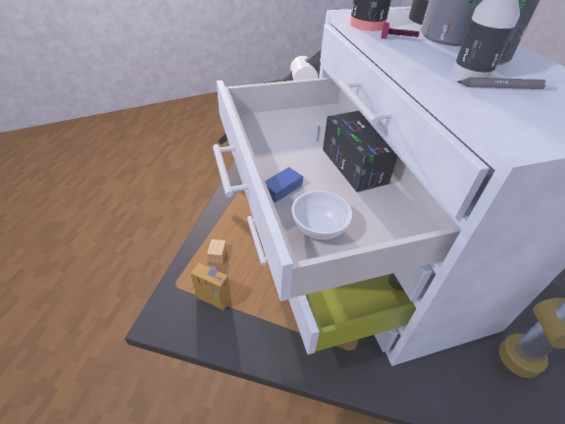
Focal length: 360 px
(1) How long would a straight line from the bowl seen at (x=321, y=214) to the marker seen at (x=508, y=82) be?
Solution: about 30.4 cm
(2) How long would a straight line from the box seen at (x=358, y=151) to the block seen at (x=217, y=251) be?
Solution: about 42.4 cm
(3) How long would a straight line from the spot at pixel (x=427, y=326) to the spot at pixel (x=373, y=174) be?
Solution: about 26.5 cm
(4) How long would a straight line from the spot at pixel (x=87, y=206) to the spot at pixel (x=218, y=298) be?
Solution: about 187.1 cm
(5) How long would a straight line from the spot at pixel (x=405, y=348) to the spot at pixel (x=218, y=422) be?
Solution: about 110.0 cm
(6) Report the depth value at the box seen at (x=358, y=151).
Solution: about 55.1 cm
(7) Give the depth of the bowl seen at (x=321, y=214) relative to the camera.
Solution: about 54.4 cm
